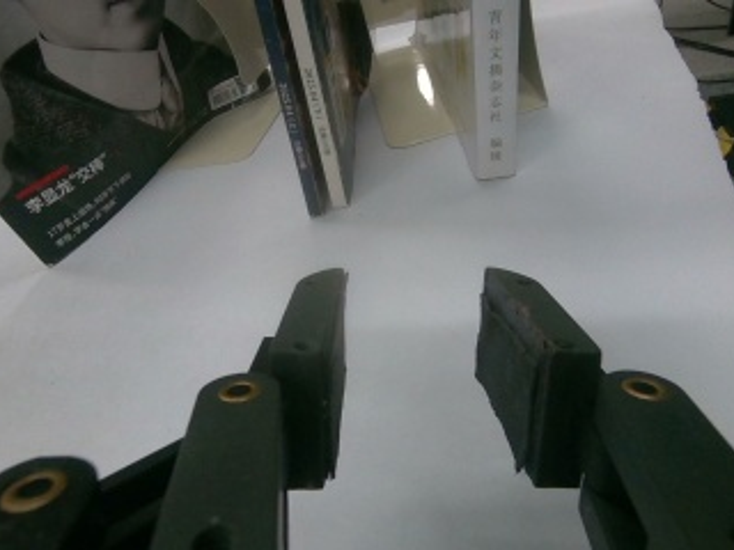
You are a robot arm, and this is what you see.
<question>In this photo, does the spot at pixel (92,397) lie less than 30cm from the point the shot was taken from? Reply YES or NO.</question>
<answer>YES</answer>
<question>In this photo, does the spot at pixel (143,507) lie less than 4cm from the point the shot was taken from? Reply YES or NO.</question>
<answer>NO</answer>
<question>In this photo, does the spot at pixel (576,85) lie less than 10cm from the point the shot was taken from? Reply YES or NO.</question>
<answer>NO</answer>
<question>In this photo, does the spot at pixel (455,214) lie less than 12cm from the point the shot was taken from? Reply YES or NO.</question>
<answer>NO</answer>
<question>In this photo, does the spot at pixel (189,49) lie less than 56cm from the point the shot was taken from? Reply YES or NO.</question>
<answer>YES</answer>
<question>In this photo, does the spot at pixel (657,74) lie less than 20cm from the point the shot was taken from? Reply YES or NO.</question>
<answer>NO</answer>
